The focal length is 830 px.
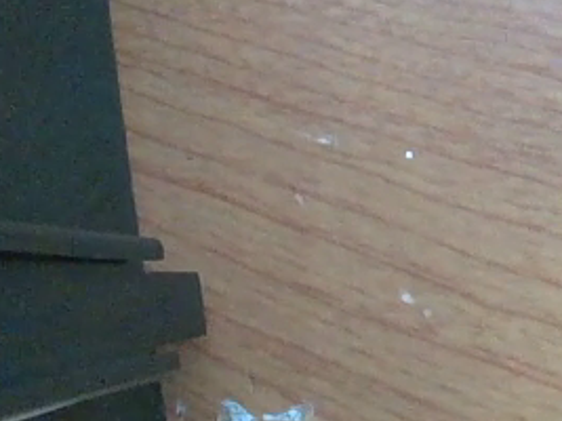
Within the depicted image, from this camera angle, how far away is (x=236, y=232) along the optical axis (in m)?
0.128

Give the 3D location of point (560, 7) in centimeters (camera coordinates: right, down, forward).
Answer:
(4.0, -2.9, 11.8)

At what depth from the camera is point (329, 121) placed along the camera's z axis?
0.126 metres

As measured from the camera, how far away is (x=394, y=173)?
0.402ft

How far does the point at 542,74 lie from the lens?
4.66 inches

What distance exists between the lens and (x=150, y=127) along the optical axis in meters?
0.133

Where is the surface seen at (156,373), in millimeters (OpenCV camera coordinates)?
(-17, 22, 113)

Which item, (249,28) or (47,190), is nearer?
(47,190)

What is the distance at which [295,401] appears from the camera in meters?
0.124

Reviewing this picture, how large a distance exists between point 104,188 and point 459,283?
5.3 cm

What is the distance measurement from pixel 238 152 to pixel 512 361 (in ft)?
0.167

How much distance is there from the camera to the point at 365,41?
125 millimetres

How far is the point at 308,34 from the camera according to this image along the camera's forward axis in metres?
0.128

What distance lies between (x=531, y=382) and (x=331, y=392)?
0.028 meters

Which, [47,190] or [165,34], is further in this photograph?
[165,34]

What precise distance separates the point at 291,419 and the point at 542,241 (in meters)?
0.045

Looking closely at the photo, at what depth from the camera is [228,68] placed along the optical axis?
131 mm

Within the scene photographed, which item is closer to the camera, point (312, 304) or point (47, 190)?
point (47, 190)

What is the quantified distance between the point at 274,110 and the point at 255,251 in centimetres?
2.2

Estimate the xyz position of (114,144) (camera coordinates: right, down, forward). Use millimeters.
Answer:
(-26, -10, 126)
